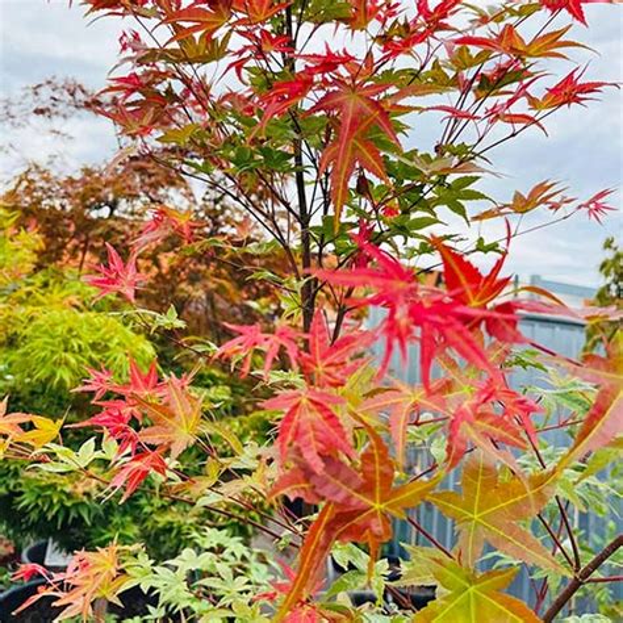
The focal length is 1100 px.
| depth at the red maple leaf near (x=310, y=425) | 895 millimeters |
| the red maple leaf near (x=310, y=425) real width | 78 millimeters |
